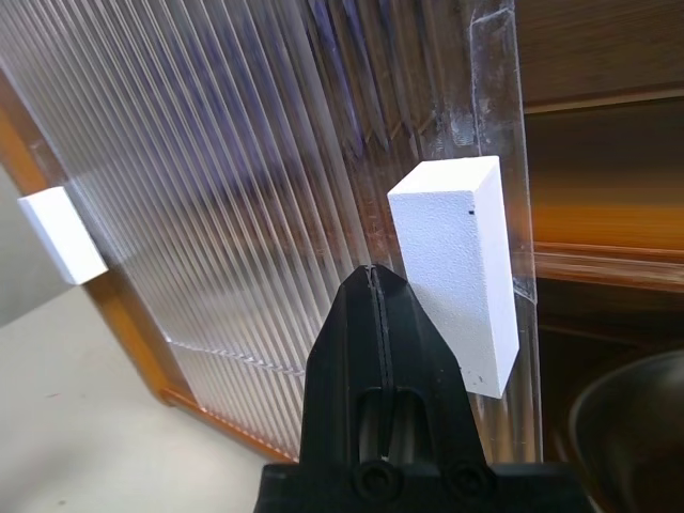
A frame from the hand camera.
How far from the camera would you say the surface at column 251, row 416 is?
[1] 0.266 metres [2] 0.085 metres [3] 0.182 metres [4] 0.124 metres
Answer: [1] 0.266 metres
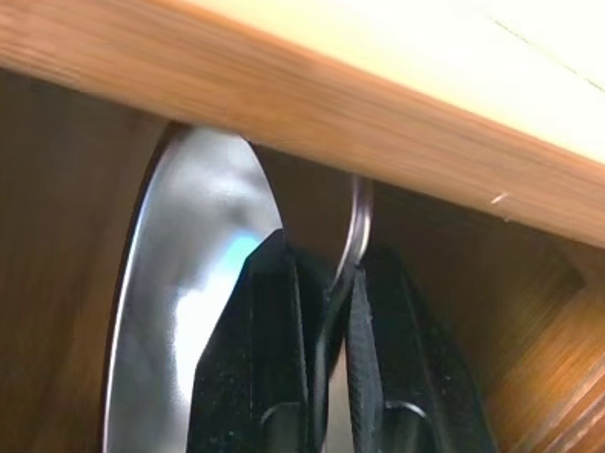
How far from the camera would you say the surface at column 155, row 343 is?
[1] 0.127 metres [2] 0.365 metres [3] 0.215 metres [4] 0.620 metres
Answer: [3] 0.215 metres
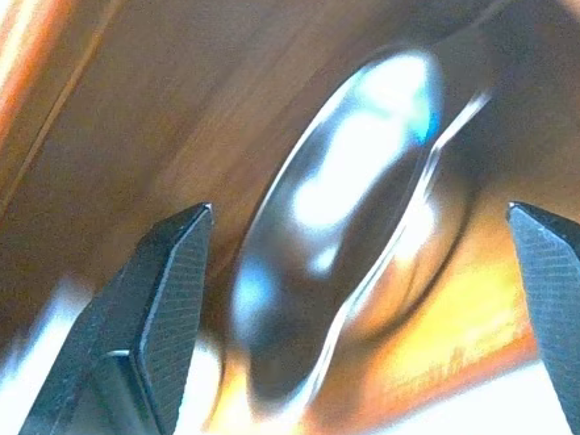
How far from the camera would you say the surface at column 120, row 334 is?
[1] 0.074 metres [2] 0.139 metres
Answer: [1] 0.074 metres
